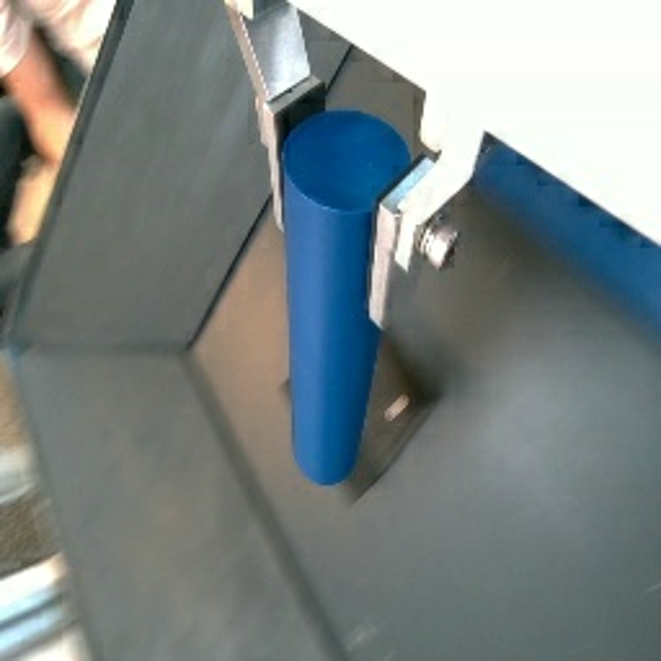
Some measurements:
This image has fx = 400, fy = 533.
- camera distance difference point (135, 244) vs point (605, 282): 22.7 cm.
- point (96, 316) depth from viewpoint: 54.5 cm.
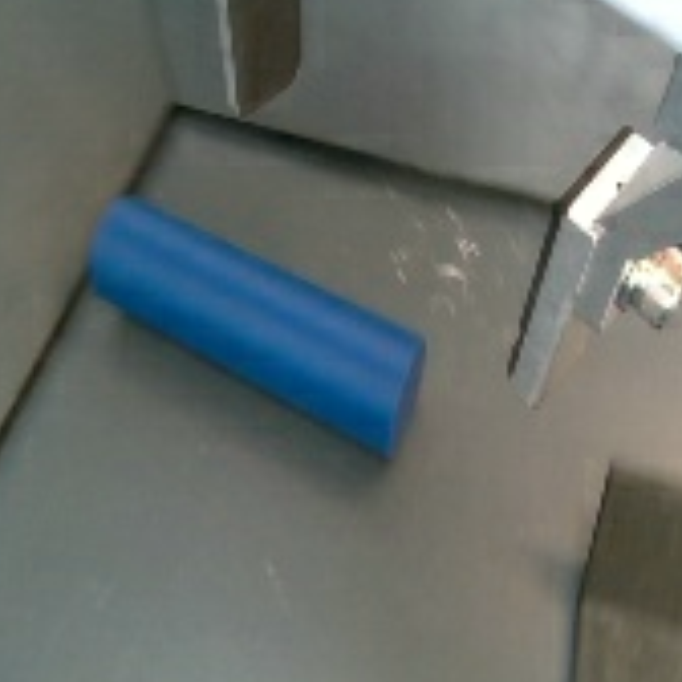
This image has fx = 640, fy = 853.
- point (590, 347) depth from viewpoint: 29.1 cm.
